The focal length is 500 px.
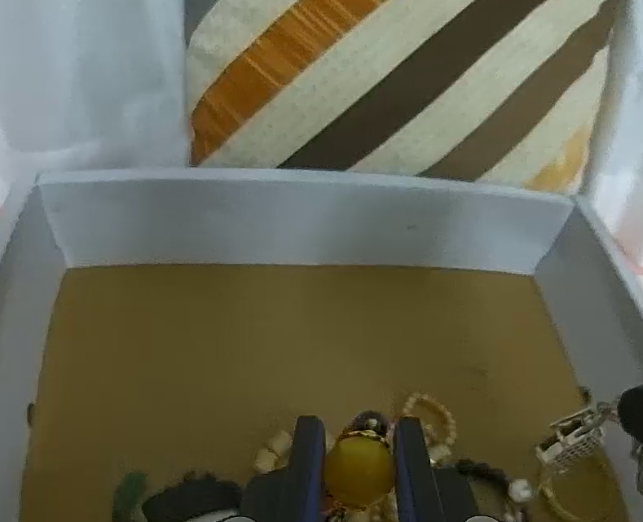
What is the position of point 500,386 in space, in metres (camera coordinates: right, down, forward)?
(0.144, 0.100, 0.377)

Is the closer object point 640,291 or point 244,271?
point 640,291

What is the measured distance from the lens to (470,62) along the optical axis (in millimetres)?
352

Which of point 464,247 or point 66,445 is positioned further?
point 464,247

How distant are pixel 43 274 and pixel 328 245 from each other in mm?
236

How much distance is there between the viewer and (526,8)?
13.44 inches

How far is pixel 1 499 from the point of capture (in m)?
0.235

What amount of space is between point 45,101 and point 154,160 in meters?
0.117

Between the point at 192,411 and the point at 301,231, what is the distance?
167mm

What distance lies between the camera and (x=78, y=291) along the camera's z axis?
0.386 meters

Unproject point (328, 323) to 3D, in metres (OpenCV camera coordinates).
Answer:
(0.006, 0.050, 0.399)

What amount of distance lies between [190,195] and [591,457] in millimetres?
375

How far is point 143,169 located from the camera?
0.357 meters

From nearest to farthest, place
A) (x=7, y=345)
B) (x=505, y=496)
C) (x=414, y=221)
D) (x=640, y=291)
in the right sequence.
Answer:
(x=7, y=345) → (x=505, y=496) → (x=640, y=291) → (x=414, y=221)

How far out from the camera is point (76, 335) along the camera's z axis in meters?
0.356

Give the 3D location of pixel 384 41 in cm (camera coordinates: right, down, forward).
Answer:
(4.3, -15.8, 33.6)

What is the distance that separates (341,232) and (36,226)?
0.246 metres

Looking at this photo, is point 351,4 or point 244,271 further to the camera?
point 244,271

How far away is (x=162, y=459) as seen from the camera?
0.301 meters

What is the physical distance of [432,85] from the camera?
355 millimetres

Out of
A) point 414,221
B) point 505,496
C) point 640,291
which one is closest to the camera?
point 505,496

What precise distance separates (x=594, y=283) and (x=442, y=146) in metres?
0.173

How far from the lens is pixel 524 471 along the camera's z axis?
32.5cm
